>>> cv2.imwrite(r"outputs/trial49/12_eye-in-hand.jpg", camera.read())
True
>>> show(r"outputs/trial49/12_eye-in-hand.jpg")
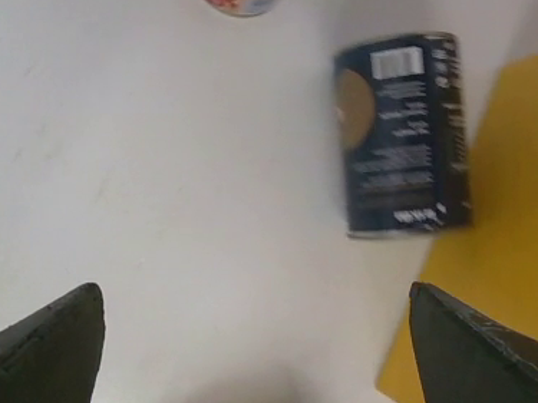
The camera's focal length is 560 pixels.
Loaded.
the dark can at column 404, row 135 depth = 11.7 inches.
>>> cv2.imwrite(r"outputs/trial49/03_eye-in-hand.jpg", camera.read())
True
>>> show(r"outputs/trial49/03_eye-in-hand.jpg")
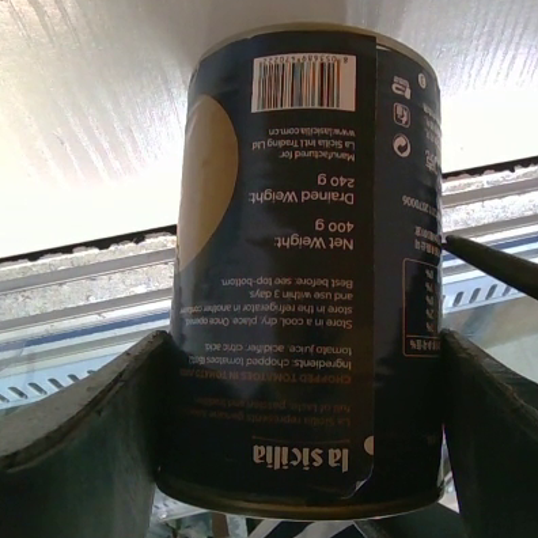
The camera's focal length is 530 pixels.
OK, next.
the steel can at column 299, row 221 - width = 2.5 inches.
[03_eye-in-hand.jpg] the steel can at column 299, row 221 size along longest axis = 4.1 inches.
